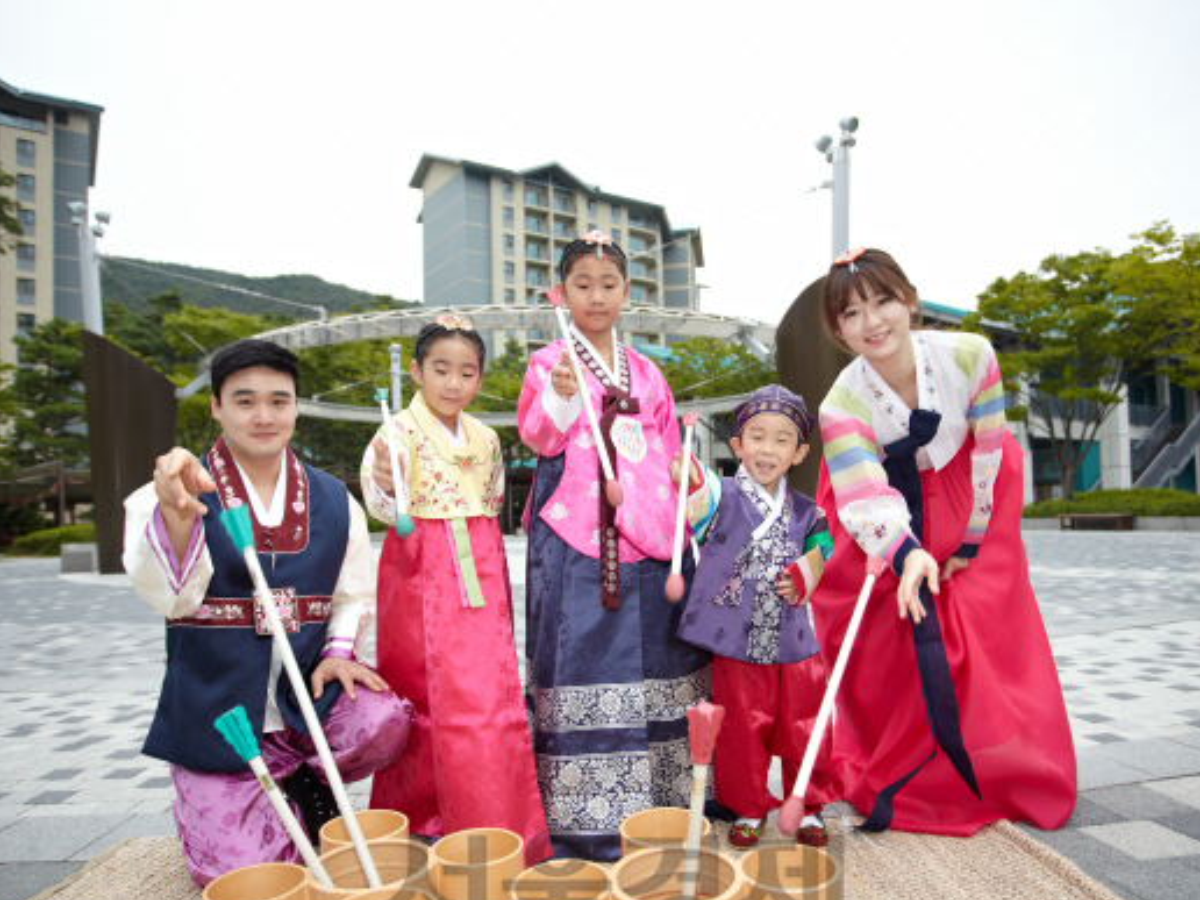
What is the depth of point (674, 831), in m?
1.469
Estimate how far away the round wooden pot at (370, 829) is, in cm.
165.5
